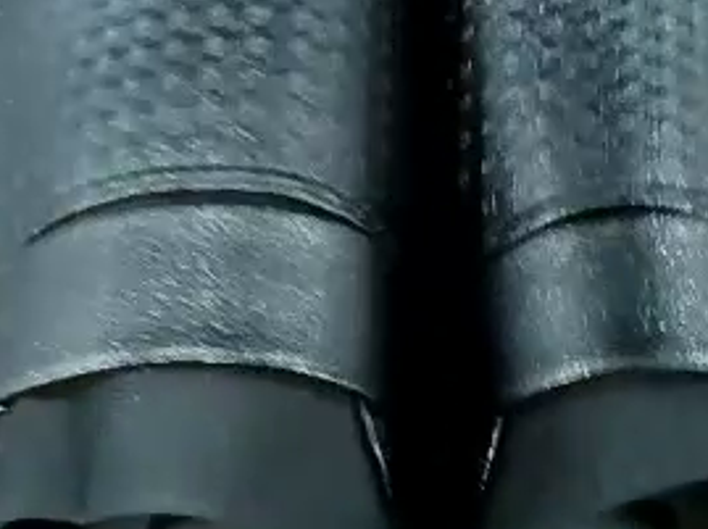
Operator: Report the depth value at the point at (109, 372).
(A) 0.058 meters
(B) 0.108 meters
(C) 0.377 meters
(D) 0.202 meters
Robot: (B) 0.108 meters
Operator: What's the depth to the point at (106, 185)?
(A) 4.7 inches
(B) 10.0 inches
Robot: (A) 4.7 inches
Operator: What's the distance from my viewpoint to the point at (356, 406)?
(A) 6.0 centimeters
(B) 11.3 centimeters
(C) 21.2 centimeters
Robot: (B) 11.3 centimeters
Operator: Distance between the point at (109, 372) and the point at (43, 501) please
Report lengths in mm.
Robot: 17 millimeters
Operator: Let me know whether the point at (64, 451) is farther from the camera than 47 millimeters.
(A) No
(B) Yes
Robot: (B) Yes
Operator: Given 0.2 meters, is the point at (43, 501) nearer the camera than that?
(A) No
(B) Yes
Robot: (B) Yes
